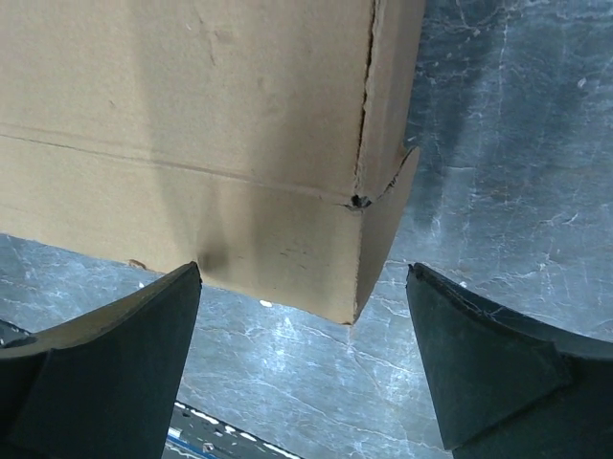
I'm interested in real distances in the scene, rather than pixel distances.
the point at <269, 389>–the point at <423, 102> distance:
21.6 cm.
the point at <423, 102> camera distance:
14.2 cm.
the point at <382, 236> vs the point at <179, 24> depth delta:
3.3 cm.
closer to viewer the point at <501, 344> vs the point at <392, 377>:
The point at <501, 344>.
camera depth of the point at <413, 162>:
14.6 cm.
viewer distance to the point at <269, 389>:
26.6 cm.
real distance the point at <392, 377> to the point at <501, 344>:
15.3 cm.
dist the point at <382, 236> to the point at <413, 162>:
3.6 cm.
